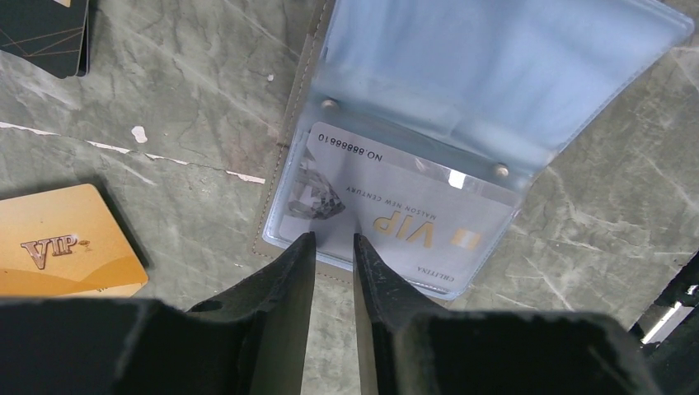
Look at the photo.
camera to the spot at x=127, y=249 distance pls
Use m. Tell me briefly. 0.164 m.
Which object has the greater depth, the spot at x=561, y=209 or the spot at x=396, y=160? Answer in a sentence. I'd go with the spot at x=561, y=209.
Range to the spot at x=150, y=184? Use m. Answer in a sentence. It's 0.155 m away.
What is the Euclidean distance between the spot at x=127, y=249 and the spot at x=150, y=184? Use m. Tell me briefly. Estimated: 0.035 m.
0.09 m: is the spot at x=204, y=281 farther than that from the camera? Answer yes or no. yes
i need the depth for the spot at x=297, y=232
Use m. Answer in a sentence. The spot at x=297, y=232 sits about 0.149 m away.
